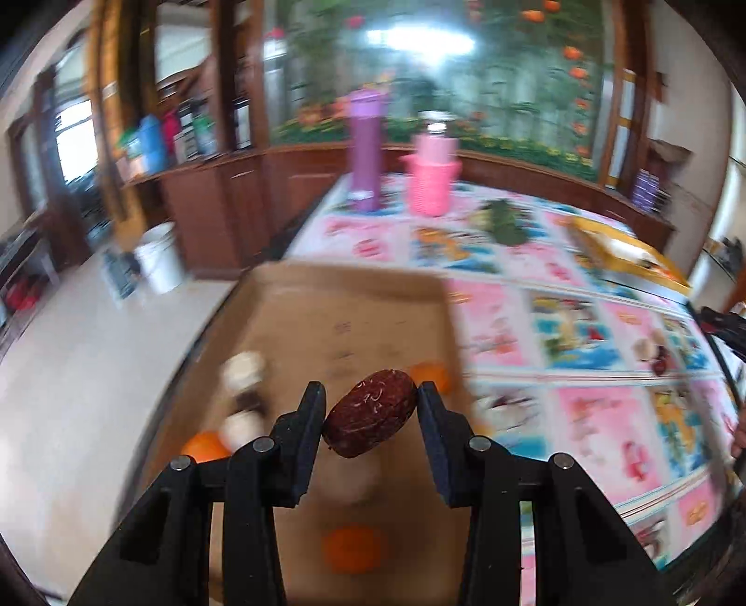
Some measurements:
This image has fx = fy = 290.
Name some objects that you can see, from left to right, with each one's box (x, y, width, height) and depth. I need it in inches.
1. white bucket: [134, 222, 52, 72]; 53.3 in
2. cardboard box: [140, 262, 330, 344]; 10.9 in
3. orange fruit: [181, 431, 50, 32]; 6.0 in
4. orange fruit: [322, 525, 64, 50]; 4.6 in
5. purple tumbler: [349, 90, 36, 122]; 14.5 in
6. pink plastic basket: [402, 154, 60, 63]; 17.7 in
7. orange fruit: [408, 361, 43, 34]; 8.3 in
8. green vegetable: [487, 199, 41, 47]; 16.2 in

